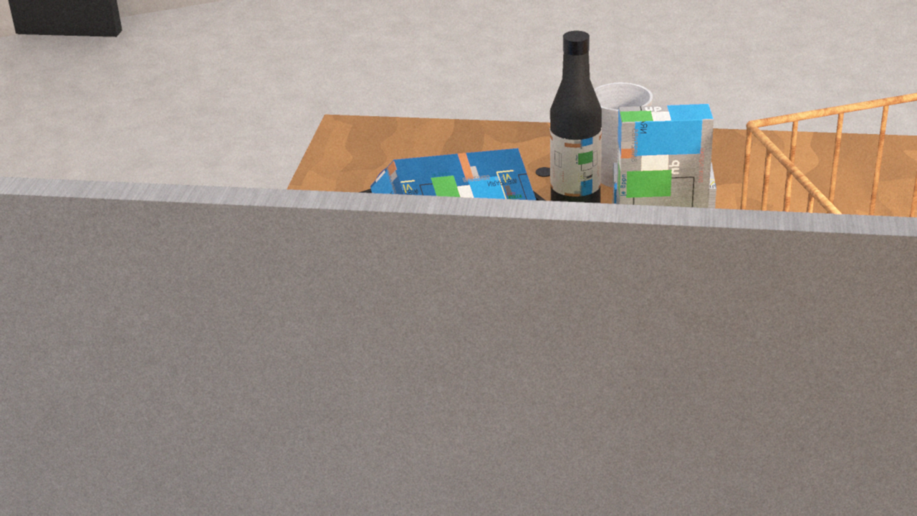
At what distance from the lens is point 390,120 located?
1.942 meters

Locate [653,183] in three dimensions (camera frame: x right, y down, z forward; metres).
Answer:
(0.211, -0.080, 1.539)

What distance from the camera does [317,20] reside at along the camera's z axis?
14.803 feet

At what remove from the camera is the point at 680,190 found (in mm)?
1544

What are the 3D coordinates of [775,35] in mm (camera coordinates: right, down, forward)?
(955, -670, 4273)

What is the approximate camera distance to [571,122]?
1.619 meters

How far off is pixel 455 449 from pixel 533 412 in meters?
0.061

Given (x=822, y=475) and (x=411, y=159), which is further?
(x=411, y=159)

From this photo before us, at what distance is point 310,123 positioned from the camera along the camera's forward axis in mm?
3917

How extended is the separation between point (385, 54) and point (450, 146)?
2.461 metres

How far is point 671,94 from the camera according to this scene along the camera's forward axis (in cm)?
397.5

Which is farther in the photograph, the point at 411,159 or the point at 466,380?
the point at 411,159

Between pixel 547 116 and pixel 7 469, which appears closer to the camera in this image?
pixel 7 469

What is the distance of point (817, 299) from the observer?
800mm

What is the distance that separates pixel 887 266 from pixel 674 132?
2.419 ft

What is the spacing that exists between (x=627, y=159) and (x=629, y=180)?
0.027 metres

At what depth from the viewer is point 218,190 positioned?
842 millimetres
